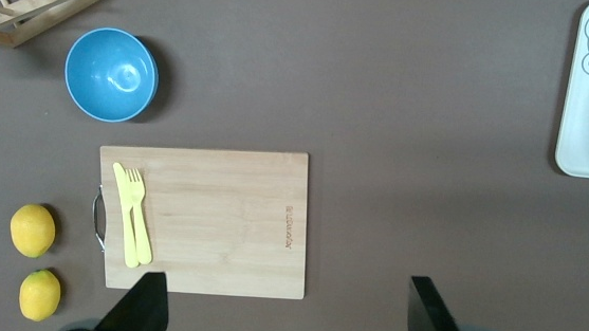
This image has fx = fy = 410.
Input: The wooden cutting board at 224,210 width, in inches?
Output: 12.7in
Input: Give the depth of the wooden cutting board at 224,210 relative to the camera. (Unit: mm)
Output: 648mm
